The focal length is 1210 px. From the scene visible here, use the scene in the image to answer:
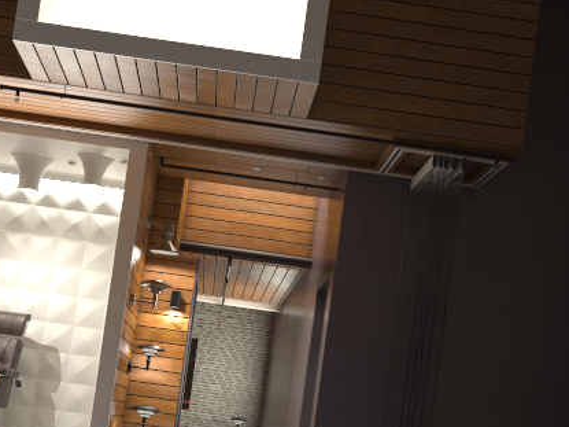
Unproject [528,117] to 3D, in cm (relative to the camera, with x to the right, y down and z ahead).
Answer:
(207, -80, 1053)

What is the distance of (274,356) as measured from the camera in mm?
17782

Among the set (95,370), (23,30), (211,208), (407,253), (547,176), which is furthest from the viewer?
(211,208)

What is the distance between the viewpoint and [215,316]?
767 inches

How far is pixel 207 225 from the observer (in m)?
13.2

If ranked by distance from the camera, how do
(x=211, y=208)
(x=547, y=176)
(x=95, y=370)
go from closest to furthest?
(x=547, y=176) < (x=95, y=370) < (x=211, y=208)

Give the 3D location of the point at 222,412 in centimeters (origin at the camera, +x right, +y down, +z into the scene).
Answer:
(-99, 318, 1923)

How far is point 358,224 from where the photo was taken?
10286 mm

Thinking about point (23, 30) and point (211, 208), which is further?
point (211, 208)

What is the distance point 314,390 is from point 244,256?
2756 millimetres

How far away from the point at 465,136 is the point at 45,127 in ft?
11.3

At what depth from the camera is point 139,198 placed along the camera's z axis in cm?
1005

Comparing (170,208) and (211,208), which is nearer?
(170,208)

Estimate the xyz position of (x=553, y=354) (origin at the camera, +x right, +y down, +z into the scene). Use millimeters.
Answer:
(2257, 1188, 10209)

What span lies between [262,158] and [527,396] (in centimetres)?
300

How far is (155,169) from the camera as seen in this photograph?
11484 millimetres

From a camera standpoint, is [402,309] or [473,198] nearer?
[402,309]

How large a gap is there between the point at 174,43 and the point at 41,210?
4132 millimetres

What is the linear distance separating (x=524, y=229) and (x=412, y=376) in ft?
6.77

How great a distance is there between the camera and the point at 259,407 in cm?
1928

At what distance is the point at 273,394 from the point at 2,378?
672 cm

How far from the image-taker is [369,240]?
33.7 ft

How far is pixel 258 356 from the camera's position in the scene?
765 inches
